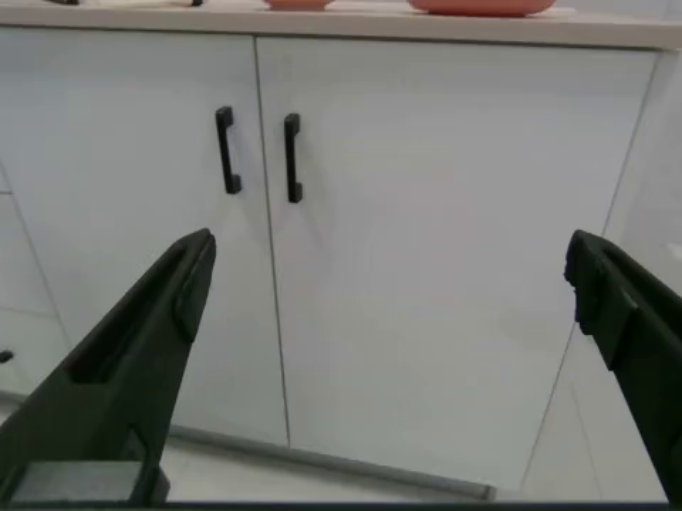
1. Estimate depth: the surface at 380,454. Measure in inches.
The camera is 30.5 inches from the surface at 380,454.
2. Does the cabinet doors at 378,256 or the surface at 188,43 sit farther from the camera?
The more distant is the cabinet doors at 378,256.
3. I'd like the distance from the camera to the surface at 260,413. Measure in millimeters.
792 millimeters.
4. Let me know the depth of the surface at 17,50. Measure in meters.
I'd estimate 0.562 meters.
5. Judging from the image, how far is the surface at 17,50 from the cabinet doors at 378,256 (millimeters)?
My estimate is 498 millimeters.
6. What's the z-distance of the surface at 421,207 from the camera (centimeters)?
The camera is 54.1 centimeters from the surface at 421,207.
